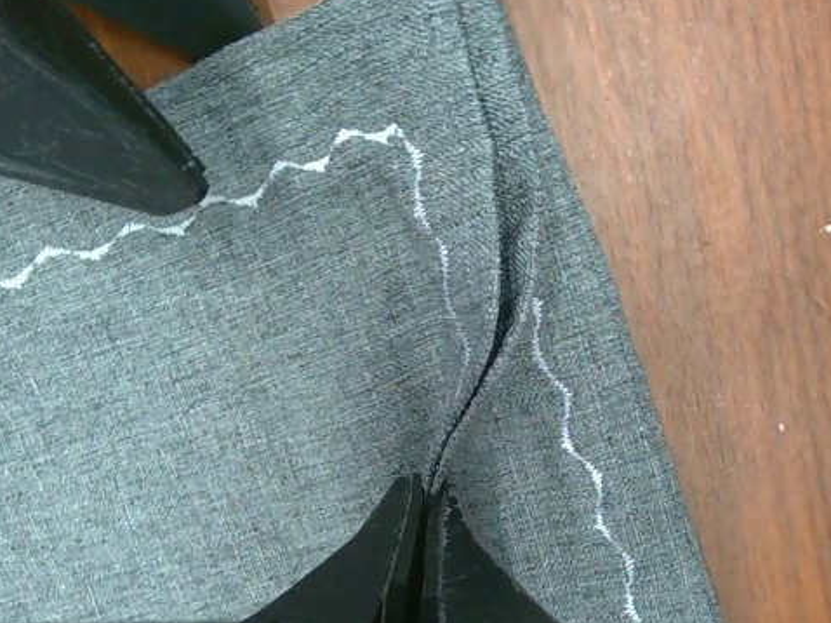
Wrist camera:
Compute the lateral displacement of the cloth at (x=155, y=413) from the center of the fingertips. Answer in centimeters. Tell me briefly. Roughly 7.3 cm to the left.
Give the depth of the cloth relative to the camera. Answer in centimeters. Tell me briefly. Depth: 17.6 cm.
